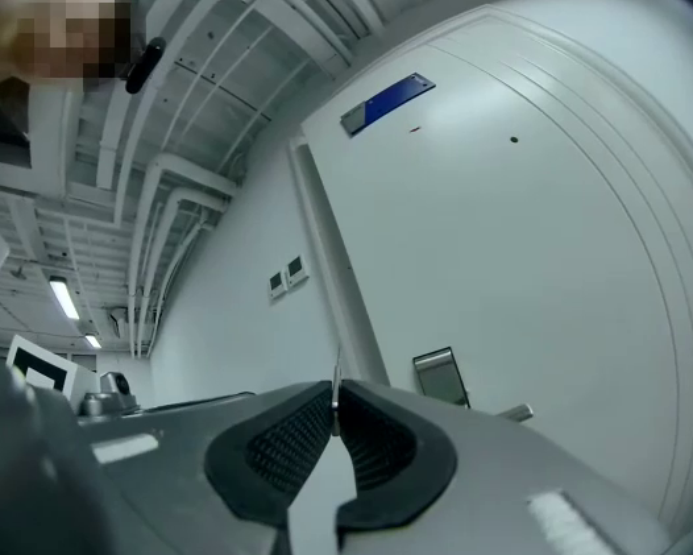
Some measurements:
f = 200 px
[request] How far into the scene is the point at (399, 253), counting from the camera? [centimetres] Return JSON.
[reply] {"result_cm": 37.1}
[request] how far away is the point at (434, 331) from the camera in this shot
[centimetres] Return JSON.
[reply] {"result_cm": 31.4}
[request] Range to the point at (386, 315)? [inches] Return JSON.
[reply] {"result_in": 14.3}
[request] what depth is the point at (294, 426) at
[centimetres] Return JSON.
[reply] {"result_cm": 6.5}
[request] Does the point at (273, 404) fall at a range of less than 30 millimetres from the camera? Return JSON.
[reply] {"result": false}
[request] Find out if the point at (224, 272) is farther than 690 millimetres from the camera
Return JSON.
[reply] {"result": true}
